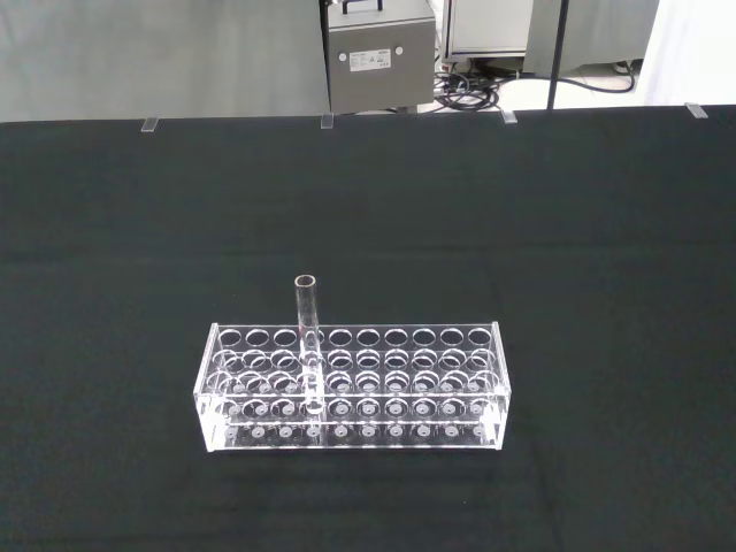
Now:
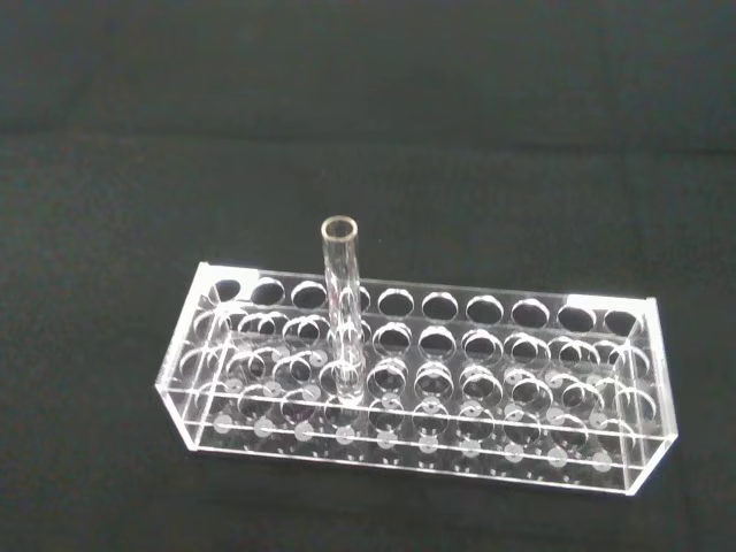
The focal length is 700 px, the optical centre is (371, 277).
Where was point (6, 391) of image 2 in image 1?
[73, 427]
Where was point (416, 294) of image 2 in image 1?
[353, 331]
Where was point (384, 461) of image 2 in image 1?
[340, 443]
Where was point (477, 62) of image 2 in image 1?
[386, 197]
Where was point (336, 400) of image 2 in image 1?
[306, 400]
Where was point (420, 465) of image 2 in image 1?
[364, 442]
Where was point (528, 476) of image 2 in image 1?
[434, 442]
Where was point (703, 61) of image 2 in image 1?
[538, 188]
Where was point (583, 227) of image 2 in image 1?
[463, 295]
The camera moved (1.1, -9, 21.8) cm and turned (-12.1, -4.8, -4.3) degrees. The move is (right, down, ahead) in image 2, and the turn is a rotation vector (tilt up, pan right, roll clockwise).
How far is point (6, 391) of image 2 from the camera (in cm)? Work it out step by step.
Match in image 1: (73, 427)
Lens distortion: small
Without the rotation = (73, 427) rotated by (12.1, 4.8, 4.3) degrees = (141, 255)
Parallax in y = 255 - 391 = -136 px
Pixels from centre = 255 - 277 = -22 px
Depth = (focal length * move down - pixels from centre * move ahead) / parallax = (700 * (-9) - (-22) * 21.8) / (-136) = (-6300 - (-479.6)) / (-136) = -5820.4 / (-136) = 42.8 cm
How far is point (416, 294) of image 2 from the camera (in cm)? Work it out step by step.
Match in image 1: (353, 331)
Lens distortion: small
Without the rotation = (353, 331) rotated by (12.1, 4.8, 4.3) degrees = (413, 183)
Parallax in y = 183 - 294 = -111 px
Pixels from centre = 183 - 277 = -94 px
Depth = (focal length * move down - pixels from centre * move ahead) / parallax = (700 * (-9) - (-94) * 21.8) / (-111) = (-6300 - (-2049.2)) / (-111) = -4250.8 / (-111) = 38.3 cm
